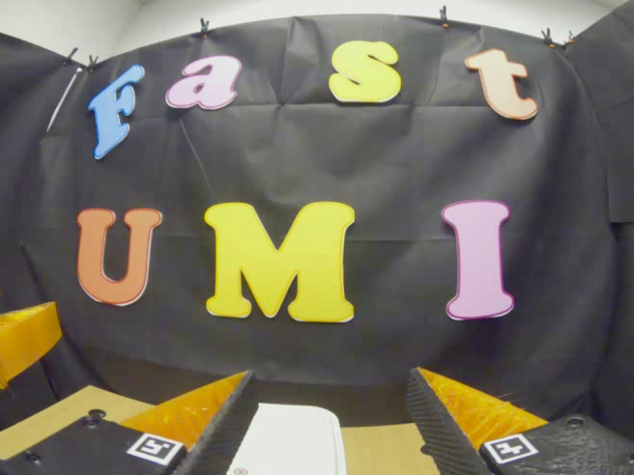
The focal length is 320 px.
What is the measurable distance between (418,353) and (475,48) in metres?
0.991

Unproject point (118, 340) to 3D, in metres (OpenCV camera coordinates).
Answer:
(-0.553, 0.317, 0.674)

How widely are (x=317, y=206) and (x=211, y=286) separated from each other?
32.3 cm

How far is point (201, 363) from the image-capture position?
2.155ft

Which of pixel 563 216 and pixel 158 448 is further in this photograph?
pixel 563 216

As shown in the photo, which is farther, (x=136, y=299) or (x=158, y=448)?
(x=136, y=299)

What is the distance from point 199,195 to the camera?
71.0cm

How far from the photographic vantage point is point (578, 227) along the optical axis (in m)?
0.573

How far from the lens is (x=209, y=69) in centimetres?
77.6

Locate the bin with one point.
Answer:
(288, 462)

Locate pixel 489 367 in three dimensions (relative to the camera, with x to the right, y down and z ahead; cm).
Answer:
(41.9, 36.3, 60.5)

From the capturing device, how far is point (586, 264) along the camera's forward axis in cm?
55.9

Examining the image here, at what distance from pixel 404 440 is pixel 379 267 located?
502 mm

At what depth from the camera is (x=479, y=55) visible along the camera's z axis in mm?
660

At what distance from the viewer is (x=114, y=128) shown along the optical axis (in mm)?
770

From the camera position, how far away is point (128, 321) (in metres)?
0.680

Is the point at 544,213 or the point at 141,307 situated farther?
the point at 141,307

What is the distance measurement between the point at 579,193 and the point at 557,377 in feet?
1.851
